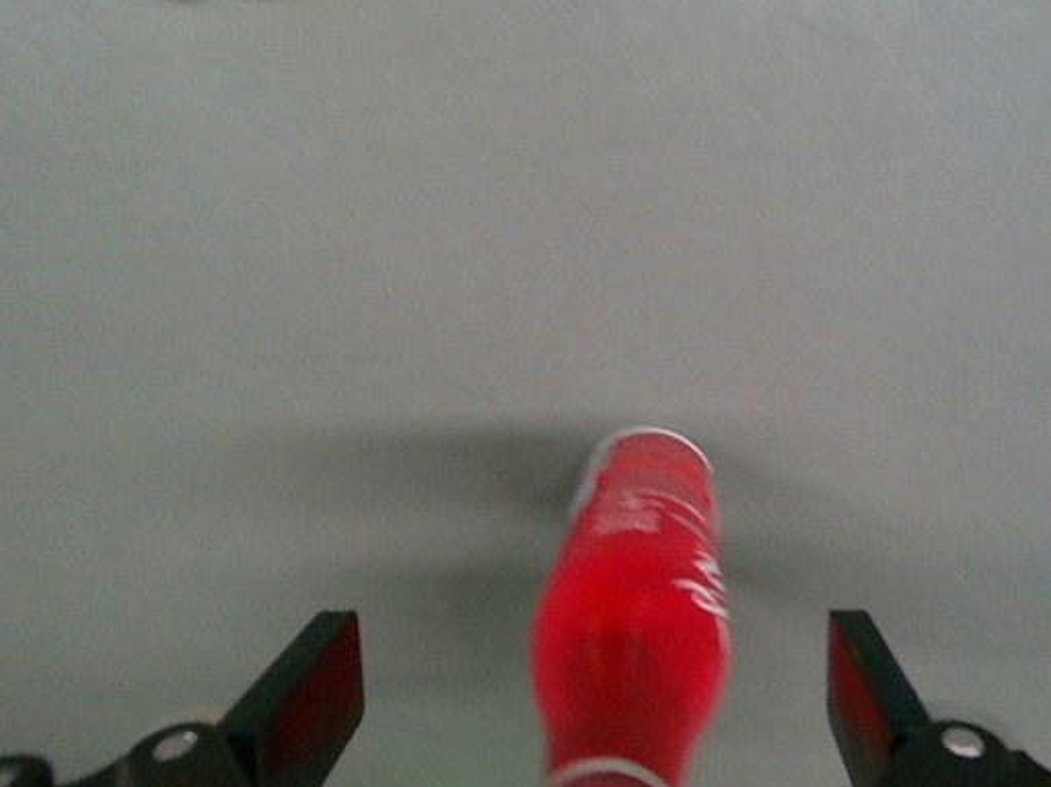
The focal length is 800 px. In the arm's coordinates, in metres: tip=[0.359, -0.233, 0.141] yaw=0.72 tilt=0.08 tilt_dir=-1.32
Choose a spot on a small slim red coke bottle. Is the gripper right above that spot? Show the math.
Small slim red coke bottle: pixel (632, 642)
Going straight down, the gripper lands at: (597, 561)
Gap right in the image ≈ 0.009 m
Gap up in the image ≈ -0.009 m
Image right, in the arm's axes = (cos(yaw), sin(yaw)) = (cos(0.72), sin(0.72)) = (0.752, 0.659)
Image up, in the arm's axes = (-sin(yaw), cos(yaw)) = (-0.659, 0.752)
Move = gap right · image right + gap up · image up = 0.009 · (0.752, 0.659) + (-0.009) · (-0.659, 0.752) = (0.013, -0.001) m
New position = tip + move = (0.359, -0.233) + (0.013, -0.001) = (0.372, -0.234) m
Distance to move = √(0.013² + (-0.001)²) = 0.013 m
Lined up (within 0.02 m)? 0.013 < 0.02, so yes
